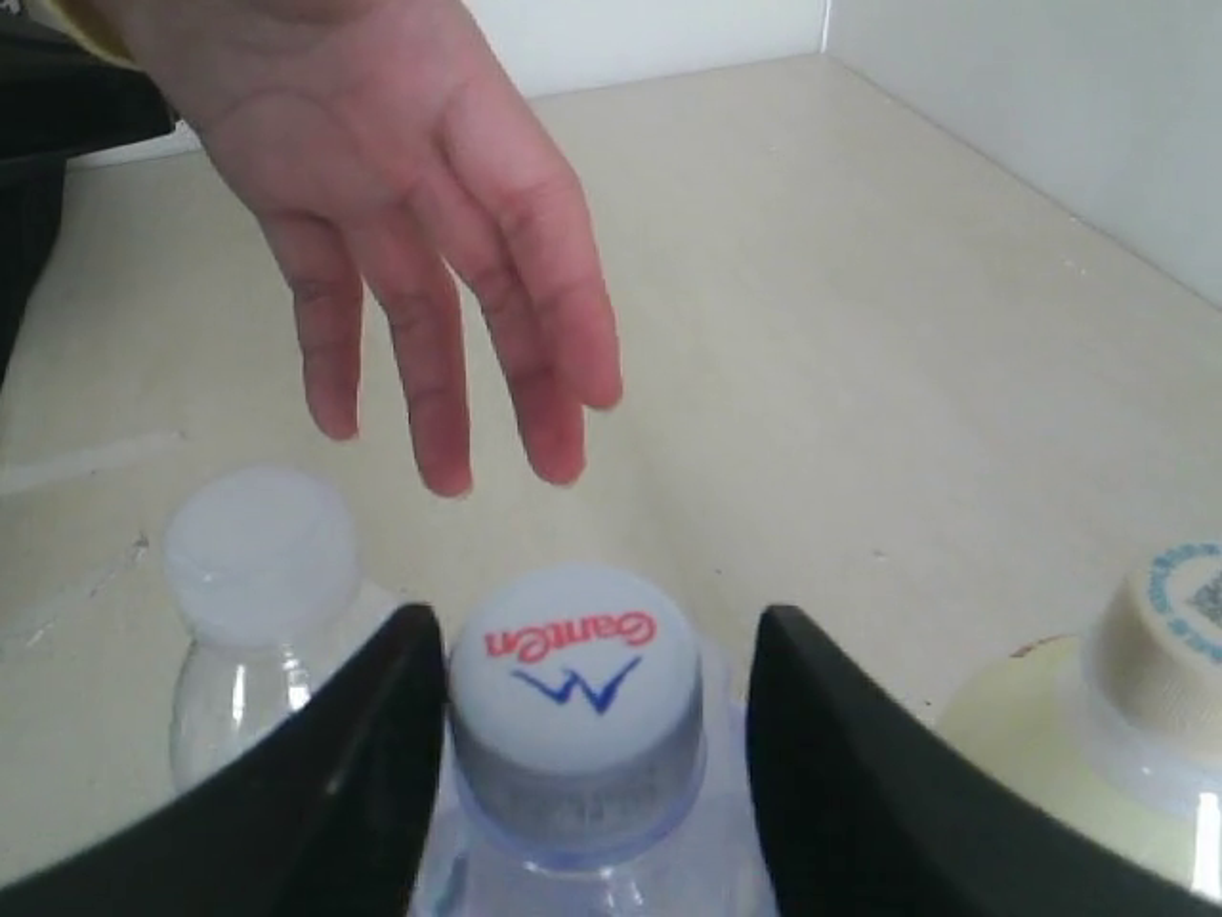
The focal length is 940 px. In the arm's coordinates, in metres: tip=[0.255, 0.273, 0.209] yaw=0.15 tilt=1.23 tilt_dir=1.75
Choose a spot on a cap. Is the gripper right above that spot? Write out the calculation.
Cap: at (575, 698)
Going straight down, the gripper lands at: (604, 670)
Offset right in the image ≈ -0.003 m
Offset up in the image ≈ -0.007 m
Image right, in the arm's axes = (cos(yaw), sin(yaw)) = (cos(0.15), sin(0.15)) = (0.989, 0.149)
Image up, in the arm's axes = (-sin(yaw), cos(yaw)) = (-0.149, 0.989)
Move = offset right * image right + offset up * image up = -0.003 * (0.989, 0.149) + (-0.007) * (-0.149, 0.989) = (-0.002, -0.007) m
New position = tip + move = (0.255, 0.273) + (-0.002, -0.007) = (0.253, 0.266) m
Distance to move = sqrt((-0.002)^2 + (-0.007)^2) = 0.007 m
Lined up (within 0.02 m)? 0.007 < 0.02, so yes
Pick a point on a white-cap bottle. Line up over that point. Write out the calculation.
White-cap bottle: at (258, 554)
Going straight down, the gripper lands at: (604, 670)
Offset right in the image ≈ -0.062 m
Offset up in the image ≈ 0.041 m
Image right, in the arm's axes = (cos(yaw), sin(yaw)) = (cos(0.15), sin(0.15)) = (0.989, 0.149)
Image up, in the arm's axes = (-sin(yaw), cos(yaw)) = (-0.149, 0.989)
Move = offset right * image right + offset up * image up = -0.062 * (0.989, 0.149) + 0.041 * (-0.149, 0.989) = (-0.067, 0.031) m
New position = tip + move = (0.255, 0.273) + (-0.067, 0.031) = (0.188, 0.304) m
Distance to move = sqrt((-0.067)^2 + 0.031^2) = 0.074 m
Lined up to begin with (within 0.02 m)? 0.074 >= 0.02, so no
